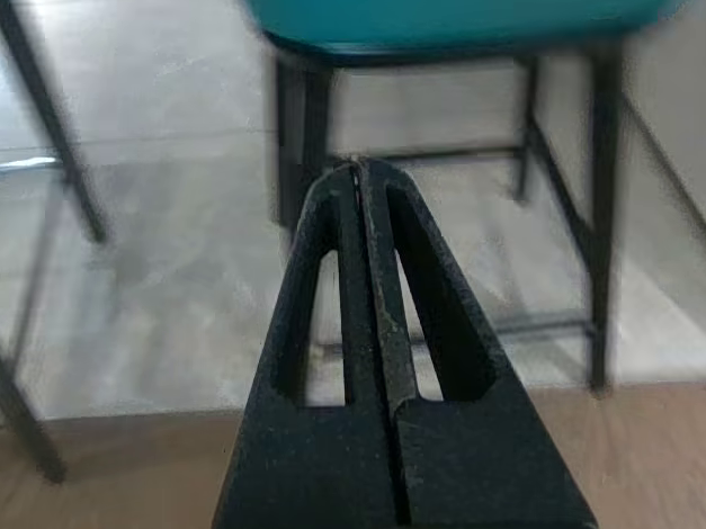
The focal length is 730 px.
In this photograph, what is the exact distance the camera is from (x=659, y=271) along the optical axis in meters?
1.06

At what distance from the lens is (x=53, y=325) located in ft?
3.40

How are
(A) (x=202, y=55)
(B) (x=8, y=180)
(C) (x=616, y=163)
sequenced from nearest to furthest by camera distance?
(C) (x=616, y=163) → (B) (x=8, y=180) → (A) (x=202, y=55)

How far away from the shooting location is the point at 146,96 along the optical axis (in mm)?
1397

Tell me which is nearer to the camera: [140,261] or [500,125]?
[140,261]

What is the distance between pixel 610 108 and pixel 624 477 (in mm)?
445

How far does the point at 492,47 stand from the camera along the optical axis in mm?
551

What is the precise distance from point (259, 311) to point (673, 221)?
2.090 ft

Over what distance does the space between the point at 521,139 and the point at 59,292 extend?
722mm

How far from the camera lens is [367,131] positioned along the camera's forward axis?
1311 mm

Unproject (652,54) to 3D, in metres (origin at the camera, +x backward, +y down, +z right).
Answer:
(-1.116, -0.322, 0.454)

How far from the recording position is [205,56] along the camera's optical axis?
4.858 ft

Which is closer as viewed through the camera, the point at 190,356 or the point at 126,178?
the point at 190,356

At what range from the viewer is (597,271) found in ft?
2.64

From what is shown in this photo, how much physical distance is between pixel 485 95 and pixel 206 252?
61.4 centimetres

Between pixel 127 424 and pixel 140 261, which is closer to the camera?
pixel 127 424

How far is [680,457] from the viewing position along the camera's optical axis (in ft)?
2.93

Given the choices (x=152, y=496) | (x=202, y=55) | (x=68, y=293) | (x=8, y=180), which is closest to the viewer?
(x=152, y=496)

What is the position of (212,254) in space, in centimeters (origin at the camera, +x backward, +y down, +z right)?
(-111.8, -1.8, -22.0)

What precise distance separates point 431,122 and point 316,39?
2.652ft

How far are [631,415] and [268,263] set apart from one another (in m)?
0.54

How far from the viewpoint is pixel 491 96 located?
4.478ft

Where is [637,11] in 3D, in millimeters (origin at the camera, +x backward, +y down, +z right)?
(-546, -190, 212)
